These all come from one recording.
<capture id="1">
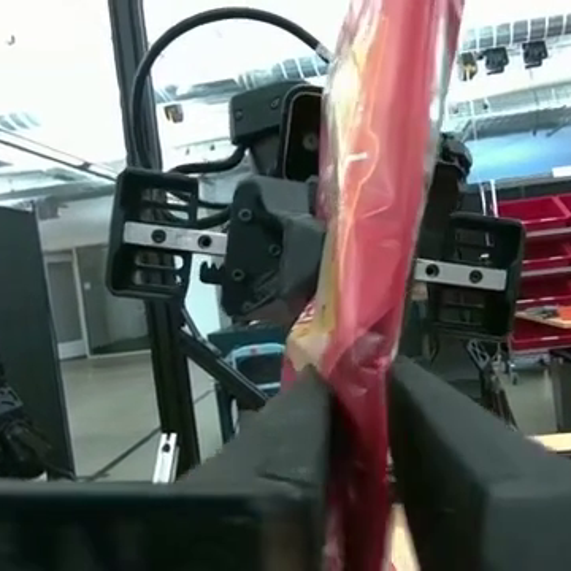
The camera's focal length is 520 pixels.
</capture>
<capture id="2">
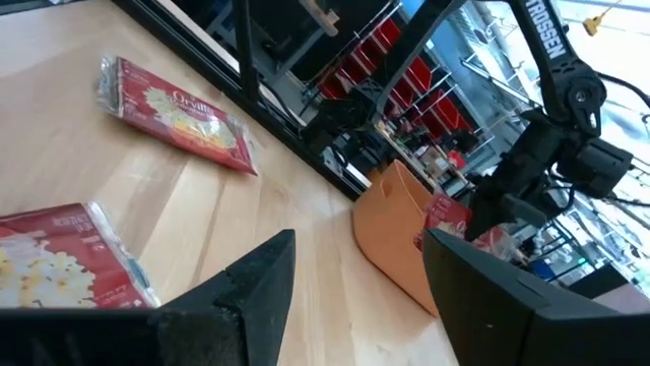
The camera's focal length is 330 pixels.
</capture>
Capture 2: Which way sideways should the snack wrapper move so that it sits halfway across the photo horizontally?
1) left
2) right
2
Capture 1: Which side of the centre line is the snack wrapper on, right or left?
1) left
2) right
2
